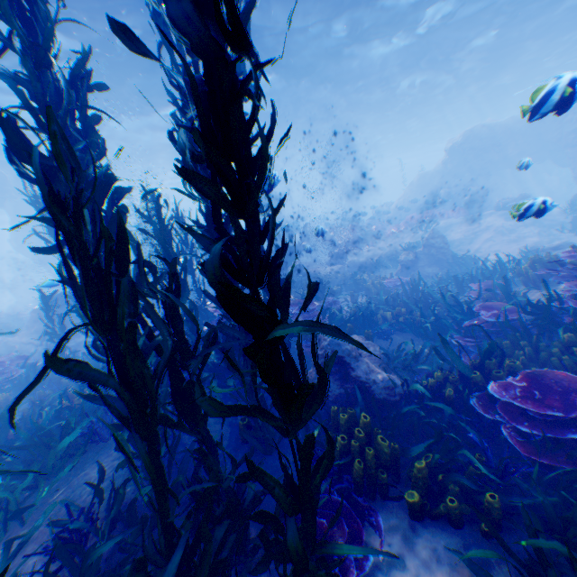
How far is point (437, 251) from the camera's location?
14.4m

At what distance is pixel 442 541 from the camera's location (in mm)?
3109

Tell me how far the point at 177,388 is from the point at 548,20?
2781 cm

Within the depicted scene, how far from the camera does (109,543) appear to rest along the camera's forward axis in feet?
9.04

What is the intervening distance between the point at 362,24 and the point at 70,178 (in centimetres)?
1870

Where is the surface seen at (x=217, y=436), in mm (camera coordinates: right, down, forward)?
(-1138, 2386, 4641)

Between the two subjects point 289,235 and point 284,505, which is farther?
point 289,235

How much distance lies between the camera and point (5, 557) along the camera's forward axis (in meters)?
3.18

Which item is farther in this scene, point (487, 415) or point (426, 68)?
point (426, 68)

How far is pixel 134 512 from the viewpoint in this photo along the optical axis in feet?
10.8

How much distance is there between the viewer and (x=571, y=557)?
2.11 meters

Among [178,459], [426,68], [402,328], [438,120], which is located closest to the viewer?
[178,459]

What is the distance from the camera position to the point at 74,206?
1778 millimetres

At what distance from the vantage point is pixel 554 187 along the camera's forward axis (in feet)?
92.1

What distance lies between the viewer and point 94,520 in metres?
3.21

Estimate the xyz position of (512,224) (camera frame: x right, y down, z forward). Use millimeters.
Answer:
(12850, -3645, 16547)

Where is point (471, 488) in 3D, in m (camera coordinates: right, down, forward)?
(2.31, 2.52, 3.64)

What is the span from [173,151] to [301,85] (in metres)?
15.2

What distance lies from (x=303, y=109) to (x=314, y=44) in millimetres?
8817

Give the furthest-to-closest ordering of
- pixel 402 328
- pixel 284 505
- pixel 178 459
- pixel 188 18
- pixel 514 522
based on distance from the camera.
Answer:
pixel 402 328, pixel 178 459, pixel 514 522, pixel 284 505, pixel 188 18

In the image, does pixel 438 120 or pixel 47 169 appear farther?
pixel 438 120

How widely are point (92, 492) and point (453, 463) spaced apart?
4909 millimetres

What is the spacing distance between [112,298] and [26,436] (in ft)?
14.5
